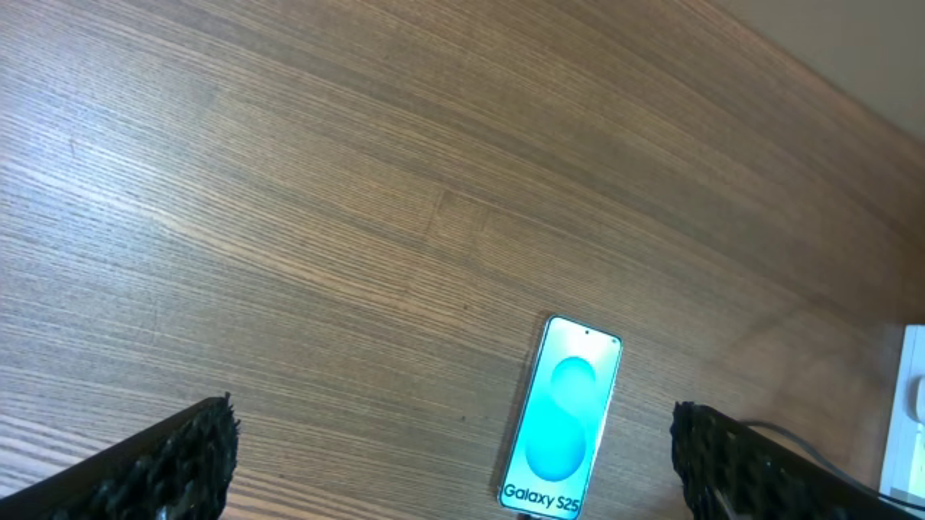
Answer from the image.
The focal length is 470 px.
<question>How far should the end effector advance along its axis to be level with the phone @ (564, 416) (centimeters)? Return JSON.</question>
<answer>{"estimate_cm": 19.9}</answer>
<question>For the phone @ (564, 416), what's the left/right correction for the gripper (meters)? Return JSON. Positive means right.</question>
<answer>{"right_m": 0.078}</answer>
